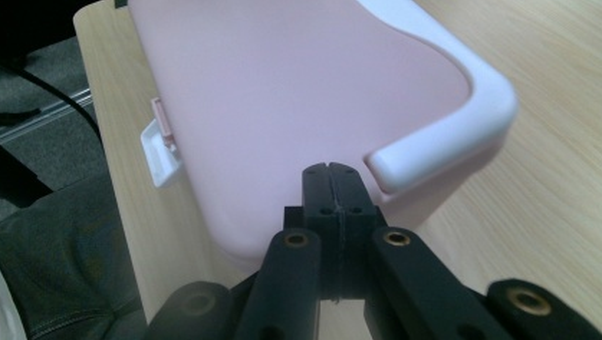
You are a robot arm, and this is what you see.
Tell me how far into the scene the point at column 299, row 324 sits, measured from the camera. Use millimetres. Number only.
49
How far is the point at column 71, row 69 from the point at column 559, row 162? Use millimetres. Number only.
1661
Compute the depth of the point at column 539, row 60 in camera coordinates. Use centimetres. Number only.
33.9
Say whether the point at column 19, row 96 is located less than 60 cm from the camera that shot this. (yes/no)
no
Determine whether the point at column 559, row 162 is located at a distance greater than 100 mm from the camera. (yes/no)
yes
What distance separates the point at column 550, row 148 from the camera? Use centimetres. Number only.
29.3
